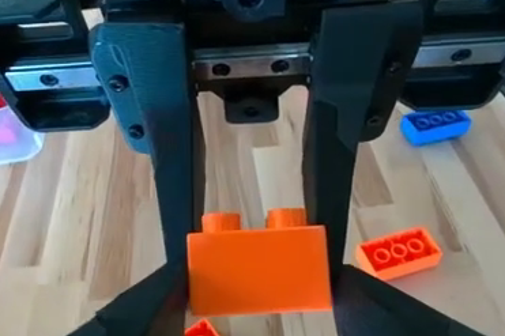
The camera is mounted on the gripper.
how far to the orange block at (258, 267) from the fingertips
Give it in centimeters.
0.6 cm.
